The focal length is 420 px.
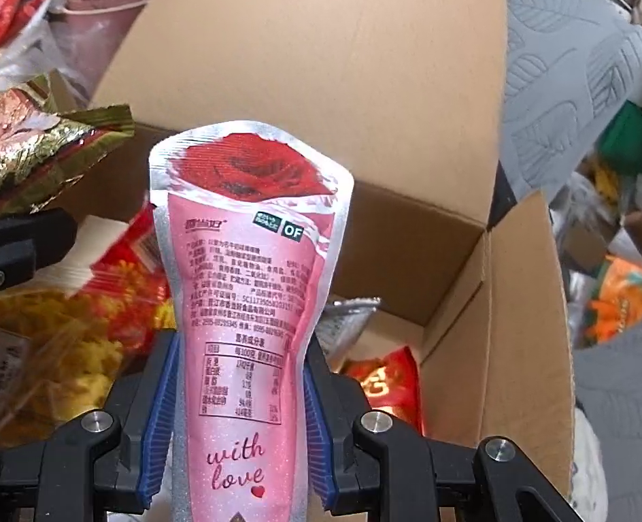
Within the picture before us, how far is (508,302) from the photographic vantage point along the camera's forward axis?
0.487 feet

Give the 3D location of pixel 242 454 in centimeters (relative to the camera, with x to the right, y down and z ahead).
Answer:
(-1.6, 4.4, 8.7)

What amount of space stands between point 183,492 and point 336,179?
111 millimetres

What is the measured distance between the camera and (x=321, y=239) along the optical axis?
131mm

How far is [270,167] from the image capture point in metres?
0.14

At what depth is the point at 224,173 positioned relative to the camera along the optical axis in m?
0.13

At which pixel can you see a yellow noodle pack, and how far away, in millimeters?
(69, 344), 136 millimeters

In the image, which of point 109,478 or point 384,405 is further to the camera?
point 384,405

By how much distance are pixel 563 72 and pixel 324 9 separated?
0.33m

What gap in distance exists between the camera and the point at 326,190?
0.469ft

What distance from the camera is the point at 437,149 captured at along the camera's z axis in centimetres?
19.7

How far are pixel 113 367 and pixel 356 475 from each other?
10.9cm

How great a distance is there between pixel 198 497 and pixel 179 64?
21.5 cm

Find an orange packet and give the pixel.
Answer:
(627, 297)

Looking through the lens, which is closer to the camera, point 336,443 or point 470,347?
point 336,443

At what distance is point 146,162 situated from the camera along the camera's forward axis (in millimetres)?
217

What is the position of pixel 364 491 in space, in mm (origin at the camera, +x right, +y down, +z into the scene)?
(10, 43, 71)

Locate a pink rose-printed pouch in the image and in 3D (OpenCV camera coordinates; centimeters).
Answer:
(246, 310), at (-1.9, 1.3, 10.7)

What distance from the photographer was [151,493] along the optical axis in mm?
67

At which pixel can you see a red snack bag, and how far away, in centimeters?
[389,378], 18.2 centimeters

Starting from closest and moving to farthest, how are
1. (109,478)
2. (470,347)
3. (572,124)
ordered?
(109,478) → (470,347) → (572,124)
